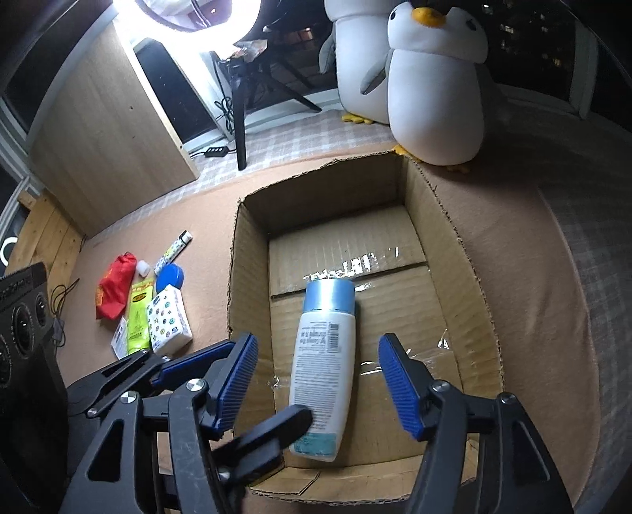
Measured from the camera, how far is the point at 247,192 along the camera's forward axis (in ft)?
1.09

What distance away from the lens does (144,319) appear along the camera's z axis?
10.31 inches

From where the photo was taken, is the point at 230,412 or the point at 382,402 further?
the point at 382,402

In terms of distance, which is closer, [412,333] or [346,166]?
[412,333]

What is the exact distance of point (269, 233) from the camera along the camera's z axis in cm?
27.0

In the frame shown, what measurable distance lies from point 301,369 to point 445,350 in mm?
115

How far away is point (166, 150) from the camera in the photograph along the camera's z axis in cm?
35.2

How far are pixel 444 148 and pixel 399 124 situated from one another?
0.06 m

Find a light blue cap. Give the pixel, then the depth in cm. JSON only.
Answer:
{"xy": [329, 296], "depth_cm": 19.0}

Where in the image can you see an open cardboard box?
(466, 252)

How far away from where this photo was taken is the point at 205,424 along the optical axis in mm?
60

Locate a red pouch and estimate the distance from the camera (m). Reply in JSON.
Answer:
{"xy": [115, 285], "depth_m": 0.299}

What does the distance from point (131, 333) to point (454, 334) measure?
364 mm

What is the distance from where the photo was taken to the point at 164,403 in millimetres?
66

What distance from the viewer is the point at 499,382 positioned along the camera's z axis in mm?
103

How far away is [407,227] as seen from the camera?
0.23m

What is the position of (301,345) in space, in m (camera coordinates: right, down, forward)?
(-0.011, 0.054, 0.177)

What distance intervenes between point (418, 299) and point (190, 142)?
59.6cm

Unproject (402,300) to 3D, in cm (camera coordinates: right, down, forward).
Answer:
(7.3, 2.3, 19.9)

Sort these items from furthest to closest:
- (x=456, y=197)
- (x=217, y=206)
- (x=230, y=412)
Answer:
(x=217, y=206) > (x=456, y=197) > (x=230, y=412)

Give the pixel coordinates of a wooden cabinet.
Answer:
(106, 131)
